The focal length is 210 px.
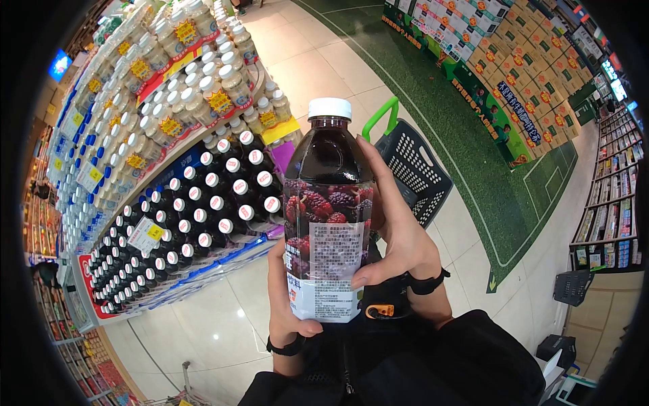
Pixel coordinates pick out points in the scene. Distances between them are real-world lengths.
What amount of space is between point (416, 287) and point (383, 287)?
97 mm

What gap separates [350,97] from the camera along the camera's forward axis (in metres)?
1.718

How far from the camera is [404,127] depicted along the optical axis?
38.24 inches

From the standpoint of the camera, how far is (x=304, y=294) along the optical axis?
182mm

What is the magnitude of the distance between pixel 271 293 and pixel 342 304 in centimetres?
9.8

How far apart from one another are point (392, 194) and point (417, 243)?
0.064 meters

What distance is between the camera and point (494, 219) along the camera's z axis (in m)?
1.590

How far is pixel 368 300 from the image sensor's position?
327mm

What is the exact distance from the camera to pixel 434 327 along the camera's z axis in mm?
270

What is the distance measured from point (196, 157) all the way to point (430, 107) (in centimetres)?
198.8

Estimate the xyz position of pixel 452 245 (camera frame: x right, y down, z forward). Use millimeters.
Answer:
(966, 336, 1500)

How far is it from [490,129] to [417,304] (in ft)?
7.829

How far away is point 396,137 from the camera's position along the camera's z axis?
107.5 centimetres

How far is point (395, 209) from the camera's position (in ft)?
0.640

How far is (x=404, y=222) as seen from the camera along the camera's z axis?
0.648ft

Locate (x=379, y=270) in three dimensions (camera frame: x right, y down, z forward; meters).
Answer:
(0.039, 0.059, 0.177)

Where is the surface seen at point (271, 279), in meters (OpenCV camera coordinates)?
(-0.076, 0.088, 0.226)
